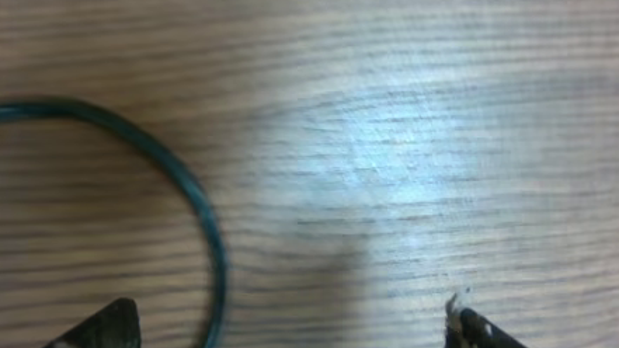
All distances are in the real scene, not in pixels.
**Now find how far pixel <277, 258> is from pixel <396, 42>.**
~0.075 meters

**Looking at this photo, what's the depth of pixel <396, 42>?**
~0.139 meters

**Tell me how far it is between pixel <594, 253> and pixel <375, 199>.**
~0.075 meters

